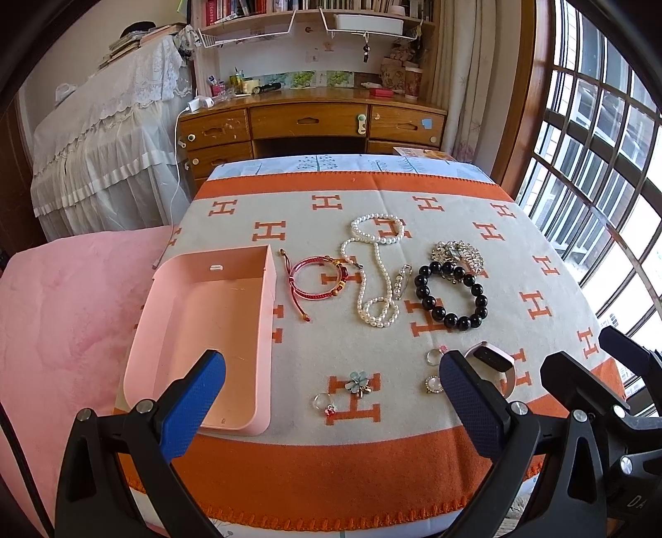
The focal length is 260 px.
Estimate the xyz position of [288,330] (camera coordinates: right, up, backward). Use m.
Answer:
(-0.041, -0.049, -0.246)

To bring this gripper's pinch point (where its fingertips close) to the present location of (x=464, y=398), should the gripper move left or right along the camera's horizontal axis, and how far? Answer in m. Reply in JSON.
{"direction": "right", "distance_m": 0.053}

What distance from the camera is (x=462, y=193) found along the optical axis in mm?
438

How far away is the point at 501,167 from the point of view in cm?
75.4

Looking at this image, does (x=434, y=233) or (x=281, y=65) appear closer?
(x=434, y=233)

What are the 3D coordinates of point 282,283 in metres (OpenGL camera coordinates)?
(-0.054, -0.002, -0.286)

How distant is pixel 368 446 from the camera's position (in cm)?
17.4

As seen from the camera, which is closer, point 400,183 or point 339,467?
point 339,467

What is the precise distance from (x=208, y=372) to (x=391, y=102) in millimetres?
1102

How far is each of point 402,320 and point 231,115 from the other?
1.06 metres

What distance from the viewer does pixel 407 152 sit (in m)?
0.82

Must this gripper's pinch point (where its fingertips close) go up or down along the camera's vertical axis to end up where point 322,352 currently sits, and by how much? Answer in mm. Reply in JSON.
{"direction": "down", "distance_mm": 32}

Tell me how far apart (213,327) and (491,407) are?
0.25 m

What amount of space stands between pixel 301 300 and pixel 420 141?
101.6 centimetres

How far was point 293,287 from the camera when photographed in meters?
0.28

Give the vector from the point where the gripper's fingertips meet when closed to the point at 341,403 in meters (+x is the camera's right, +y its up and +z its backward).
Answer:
(0.010, -0.069, -0.069)

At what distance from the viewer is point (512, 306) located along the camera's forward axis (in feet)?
0.85

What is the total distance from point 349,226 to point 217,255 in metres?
0.19

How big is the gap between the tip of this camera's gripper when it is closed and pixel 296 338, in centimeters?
11.7

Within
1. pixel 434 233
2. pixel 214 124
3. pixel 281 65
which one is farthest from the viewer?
pixel 281 65

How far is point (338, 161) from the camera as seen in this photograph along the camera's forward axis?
51.3 cm

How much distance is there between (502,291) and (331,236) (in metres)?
0.24

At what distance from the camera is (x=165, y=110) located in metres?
0.82

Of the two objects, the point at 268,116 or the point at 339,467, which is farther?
the point at 268,116

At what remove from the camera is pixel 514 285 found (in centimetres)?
28.2

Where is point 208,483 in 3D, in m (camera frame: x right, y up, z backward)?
(-0.101, -0.168, -0.144)

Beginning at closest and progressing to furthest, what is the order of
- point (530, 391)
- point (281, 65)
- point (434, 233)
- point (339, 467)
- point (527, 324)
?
point (339, 467) → point (530, 391) → point (527, 324) → point (434, 233) → point (281, 65)
